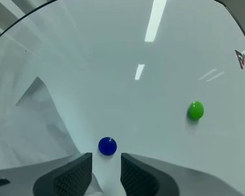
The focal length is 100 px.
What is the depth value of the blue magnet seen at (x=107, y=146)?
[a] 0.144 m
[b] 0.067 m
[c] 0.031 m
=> [a]
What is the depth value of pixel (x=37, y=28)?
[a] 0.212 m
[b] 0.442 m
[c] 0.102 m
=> [a]
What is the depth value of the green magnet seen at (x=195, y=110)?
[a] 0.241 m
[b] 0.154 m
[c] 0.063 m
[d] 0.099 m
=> [b]
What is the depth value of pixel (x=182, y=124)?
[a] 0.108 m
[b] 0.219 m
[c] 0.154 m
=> [c]
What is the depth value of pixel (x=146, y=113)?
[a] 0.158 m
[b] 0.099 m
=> [a]
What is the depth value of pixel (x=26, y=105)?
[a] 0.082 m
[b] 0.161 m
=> [b]
